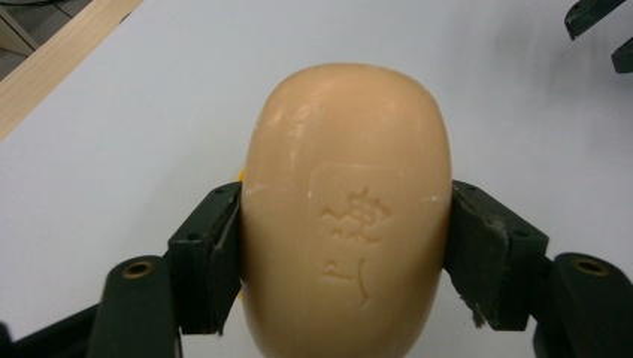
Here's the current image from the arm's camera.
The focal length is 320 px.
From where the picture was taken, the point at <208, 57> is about 12.5 inches away.
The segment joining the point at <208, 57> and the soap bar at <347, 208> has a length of 11.8 inches.
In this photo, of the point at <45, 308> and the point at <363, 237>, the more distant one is the point at <45, 308>.
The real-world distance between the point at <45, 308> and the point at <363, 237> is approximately 9.4 inches.
